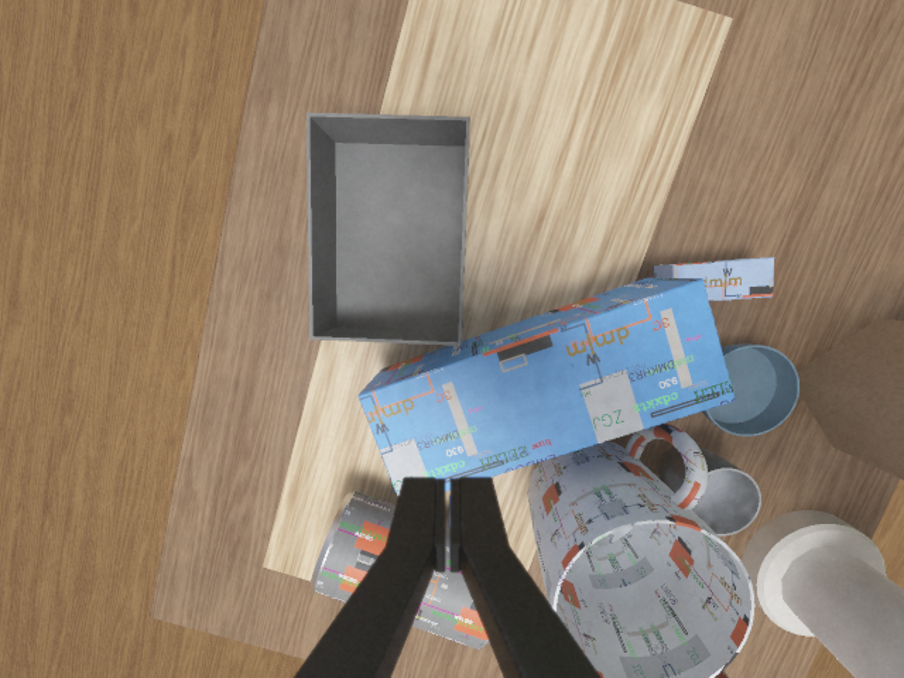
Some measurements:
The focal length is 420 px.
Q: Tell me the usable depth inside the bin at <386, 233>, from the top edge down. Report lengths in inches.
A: 2
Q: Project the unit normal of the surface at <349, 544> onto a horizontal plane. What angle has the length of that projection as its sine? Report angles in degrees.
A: 36
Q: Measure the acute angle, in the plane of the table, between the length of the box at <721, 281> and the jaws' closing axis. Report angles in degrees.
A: 4
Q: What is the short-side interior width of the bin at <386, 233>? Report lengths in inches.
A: 3
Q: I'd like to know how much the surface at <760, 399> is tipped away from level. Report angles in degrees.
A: 1
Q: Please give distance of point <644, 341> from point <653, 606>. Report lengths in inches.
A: 7
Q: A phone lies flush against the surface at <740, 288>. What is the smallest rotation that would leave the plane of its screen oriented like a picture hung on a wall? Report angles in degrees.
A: 90
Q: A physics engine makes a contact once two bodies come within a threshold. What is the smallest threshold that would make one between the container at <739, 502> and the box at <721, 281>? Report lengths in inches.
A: 4
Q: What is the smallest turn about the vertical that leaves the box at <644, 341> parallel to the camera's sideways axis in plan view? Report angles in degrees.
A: 19
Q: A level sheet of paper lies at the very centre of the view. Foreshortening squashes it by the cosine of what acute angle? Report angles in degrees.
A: 9
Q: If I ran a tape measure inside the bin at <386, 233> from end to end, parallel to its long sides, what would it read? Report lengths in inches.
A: 5
